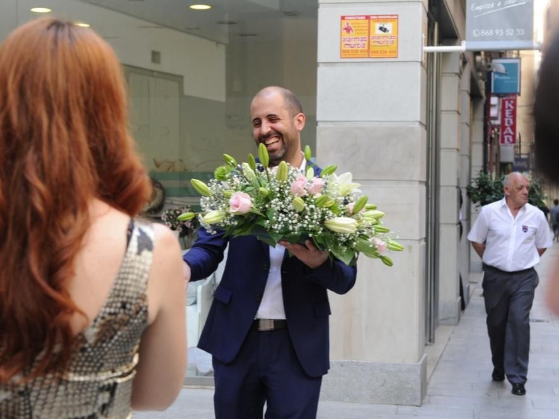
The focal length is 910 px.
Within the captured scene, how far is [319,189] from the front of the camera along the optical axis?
3.84 metres

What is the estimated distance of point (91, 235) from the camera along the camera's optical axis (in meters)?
1.95

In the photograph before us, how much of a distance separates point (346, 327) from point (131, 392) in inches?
215

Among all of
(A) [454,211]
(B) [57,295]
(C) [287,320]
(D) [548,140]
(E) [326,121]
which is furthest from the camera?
(A) [454,211]

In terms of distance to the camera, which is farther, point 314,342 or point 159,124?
point 159,124

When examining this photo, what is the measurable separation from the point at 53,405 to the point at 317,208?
6.61 feet

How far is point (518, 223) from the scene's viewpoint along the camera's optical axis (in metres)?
9.27

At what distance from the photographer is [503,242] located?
9179mm

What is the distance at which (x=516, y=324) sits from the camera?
358 inches

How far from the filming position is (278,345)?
4133mm

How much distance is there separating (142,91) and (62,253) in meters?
6.48

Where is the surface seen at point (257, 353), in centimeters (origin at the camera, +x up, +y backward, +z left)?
(-66, -414, 10)

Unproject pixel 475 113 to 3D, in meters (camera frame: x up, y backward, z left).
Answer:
(2.11, -20.01, -4.30)

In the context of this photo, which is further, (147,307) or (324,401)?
(324,401)

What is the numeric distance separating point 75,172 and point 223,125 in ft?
20.4

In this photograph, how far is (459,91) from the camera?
1331cm

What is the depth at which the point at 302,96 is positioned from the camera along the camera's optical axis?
25.9ft

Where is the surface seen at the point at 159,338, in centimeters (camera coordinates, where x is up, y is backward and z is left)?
(-30, -212, 28)

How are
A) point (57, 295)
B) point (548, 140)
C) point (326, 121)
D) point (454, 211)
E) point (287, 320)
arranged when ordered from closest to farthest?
point (548, 140) < point (57, 295) < point (287, 320) < point (326, 121) < point (454, 211)

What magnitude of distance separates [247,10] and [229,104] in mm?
901

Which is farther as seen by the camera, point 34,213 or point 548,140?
point 34,213

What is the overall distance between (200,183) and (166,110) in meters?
4.27

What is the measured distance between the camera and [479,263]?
2233 centimetres
